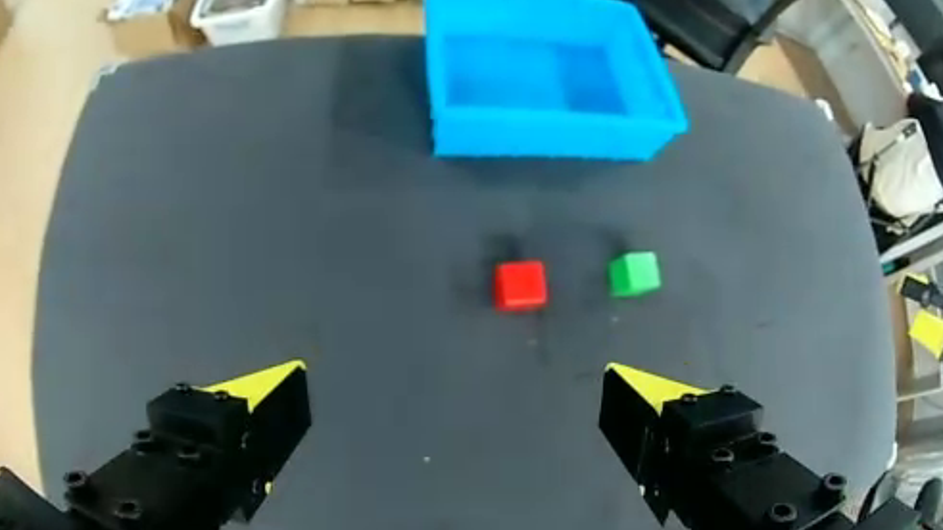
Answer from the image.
Query: For the green cube at 636,269 and the blue plastic box at 542,72, whose distance to the camera is larger? Tell me briefly.
Result: The blue plastic box.
Query: What would you say the width of the red cube at 521,289 is in cm? Tell me briefly.
Result: About 3.7 centimetres, judging by the image.
Query: What's the range from the camera to the red cube at 521,289 in cm? Answer in a sentence.
Result: I'd estimate 28.6 centimetres.
